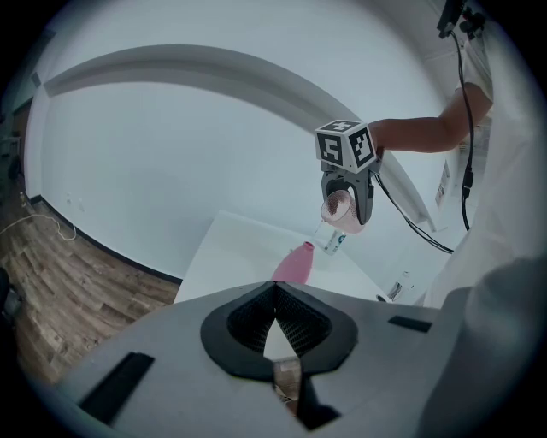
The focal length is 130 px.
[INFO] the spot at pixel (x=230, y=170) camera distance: 625 millimetres.
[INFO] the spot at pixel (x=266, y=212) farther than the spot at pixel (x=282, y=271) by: 452 millimetres.
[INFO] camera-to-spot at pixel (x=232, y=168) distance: 624 millimetres.
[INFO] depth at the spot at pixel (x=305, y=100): 544 millimetres.
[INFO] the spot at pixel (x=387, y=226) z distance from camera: 1015 millimetres.
